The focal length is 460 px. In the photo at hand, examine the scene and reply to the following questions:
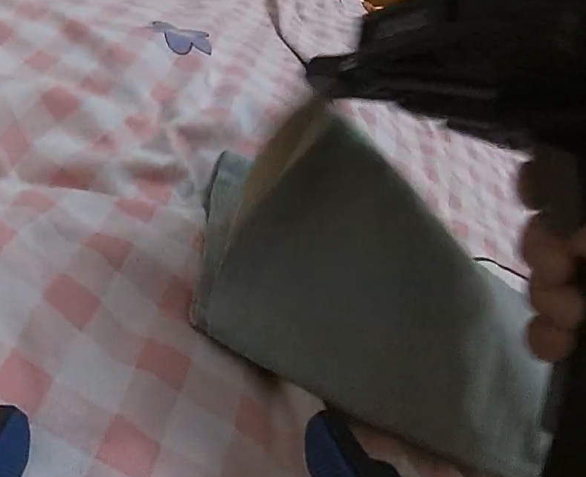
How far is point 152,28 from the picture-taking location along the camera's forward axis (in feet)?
0.919

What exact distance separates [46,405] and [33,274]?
4.7cm

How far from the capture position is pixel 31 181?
0.174m

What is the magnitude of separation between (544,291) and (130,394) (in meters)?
0.128

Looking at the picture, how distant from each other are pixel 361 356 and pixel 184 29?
259 millimetres

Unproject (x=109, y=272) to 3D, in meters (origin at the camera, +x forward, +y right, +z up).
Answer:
(0.153, -0.065, -0.012)

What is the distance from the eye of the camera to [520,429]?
17.9 centimetres

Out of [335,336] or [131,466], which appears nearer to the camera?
[131,466]

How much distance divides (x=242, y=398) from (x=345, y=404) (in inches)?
1.59

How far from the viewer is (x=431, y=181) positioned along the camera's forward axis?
0.372m

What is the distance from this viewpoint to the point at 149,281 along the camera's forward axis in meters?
0.163

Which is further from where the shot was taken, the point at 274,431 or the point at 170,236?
the point at 170,236

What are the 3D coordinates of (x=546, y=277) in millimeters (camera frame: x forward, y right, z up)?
(123, 78, -9)

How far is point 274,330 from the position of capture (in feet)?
0.536

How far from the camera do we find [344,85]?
189mm

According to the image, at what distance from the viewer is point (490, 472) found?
0.170m

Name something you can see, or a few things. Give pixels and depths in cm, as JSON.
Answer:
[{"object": "soft pink-checked bed", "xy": [6, 98], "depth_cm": 17.8}]

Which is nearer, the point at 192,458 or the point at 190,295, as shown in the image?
the point at 192,458
